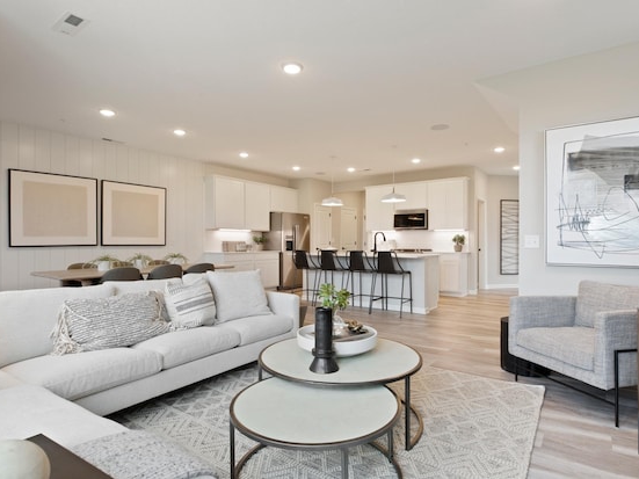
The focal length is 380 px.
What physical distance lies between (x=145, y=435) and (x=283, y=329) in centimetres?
213

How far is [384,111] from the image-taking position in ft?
15.0

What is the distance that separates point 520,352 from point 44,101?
5404 mm

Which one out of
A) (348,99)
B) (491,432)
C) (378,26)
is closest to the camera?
(491,432)

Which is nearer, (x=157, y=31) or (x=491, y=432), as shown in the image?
(x=491, y=432)

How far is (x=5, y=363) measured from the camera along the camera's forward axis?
2.18 meters

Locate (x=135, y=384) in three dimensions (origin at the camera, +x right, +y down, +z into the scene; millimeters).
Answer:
(-1116, 878, 2306)

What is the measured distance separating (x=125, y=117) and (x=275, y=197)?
4245 millimetres

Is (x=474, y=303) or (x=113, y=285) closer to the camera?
(x=113, y=285)

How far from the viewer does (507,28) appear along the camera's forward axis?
110 inches

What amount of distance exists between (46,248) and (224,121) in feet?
10.3

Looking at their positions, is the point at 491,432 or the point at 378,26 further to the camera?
the point at 378,26

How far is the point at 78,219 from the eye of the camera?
5.69 metres

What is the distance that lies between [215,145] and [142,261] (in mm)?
2281

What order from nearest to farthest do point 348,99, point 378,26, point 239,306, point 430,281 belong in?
1. point 378,26
2. point 239,306
3. point 348,99
4. point 430,281

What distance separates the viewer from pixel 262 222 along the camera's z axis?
27.7 ft

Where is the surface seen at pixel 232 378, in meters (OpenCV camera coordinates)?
(-0.70, 1.13, 3.07)

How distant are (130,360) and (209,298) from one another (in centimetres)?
91

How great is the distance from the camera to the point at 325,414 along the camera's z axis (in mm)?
1653

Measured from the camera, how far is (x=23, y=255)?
205 inches

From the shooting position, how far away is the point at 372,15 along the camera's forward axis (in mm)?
2649

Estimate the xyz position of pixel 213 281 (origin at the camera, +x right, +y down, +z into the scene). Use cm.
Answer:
(-94, 37, 340)

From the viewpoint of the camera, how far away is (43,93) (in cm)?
405
